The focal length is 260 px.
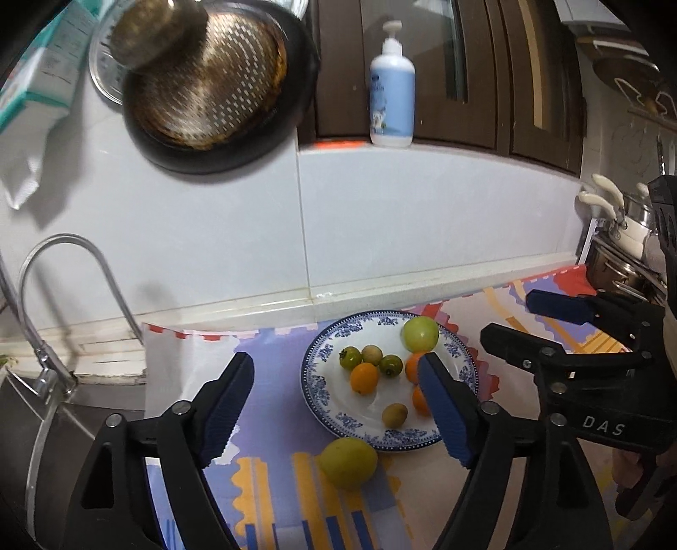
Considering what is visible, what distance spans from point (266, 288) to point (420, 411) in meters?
0.252

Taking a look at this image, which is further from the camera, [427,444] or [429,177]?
[429,177]

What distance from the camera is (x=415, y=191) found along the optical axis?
32.1 cm

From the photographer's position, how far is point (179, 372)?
0.944 ft

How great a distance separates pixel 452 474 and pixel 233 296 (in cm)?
34.8

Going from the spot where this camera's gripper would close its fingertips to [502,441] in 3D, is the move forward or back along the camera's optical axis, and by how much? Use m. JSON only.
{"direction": "back", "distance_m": 0.076}

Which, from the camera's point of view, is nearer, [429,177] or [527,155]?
[429,177]

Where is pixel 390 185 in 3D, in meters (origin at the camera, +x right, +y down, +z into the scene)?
(0.070, -0.131, 0.310)

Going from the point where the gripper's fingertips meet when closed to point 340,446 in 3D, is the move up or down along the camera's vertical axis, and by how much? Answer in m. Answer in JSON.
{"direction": "down", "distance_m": 0.099}

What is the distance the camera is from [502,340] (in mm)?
120

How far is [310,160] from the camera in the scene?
0.901 ft

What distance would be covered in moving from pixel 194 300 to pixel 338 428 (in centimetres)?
26.1

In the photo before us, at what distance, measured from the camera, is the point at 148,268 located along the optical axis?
29.3cm

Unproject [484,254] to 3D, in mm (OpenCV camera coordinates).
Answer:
(266, -60, 407)

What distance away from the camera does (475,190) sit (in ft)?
1.102

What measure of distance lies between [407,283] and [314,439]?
264 mm

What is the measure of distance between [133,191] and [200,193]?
0.095m

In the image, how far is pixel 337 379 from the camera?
0.975 ft

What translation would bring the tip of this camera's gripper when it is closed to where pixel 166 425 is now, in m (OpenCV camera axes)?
(-0.053, 0.008, -0.070)

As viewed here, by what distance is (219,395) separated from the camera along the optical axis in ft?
0.264

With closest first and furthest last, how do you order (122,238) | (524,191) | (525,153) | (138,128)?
(138,128) < (122,238) < (524,191) < (525,153)

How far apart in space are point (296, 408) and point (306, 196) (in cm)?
24.8

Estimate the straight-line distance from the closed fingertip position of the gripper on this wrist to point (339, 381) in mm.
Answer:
180

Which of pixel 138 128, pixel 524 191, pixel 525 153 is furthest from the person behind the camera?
pixel 525 153

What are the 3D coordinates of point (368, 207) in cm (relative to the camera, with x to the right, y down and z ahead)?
(4.2, -10.3, 32.1)

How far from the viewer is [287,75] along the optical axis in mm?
184
